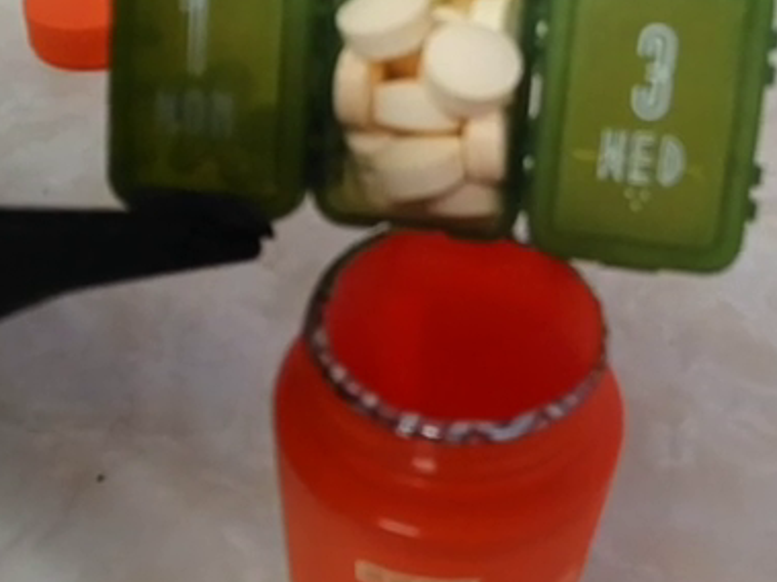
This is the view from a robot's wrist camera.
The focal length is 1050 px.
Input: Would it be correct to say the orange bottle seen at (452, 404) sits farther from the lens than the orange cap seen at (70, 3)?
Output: no
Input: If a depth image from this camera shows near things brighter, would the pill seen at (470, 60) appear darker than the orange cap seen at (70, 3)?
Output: no
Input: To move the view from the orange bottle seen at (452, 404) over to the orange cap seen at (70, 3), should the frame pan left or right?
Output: left
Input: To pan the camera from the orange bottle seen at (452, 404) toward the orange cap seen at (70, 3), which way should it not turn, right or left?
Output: right
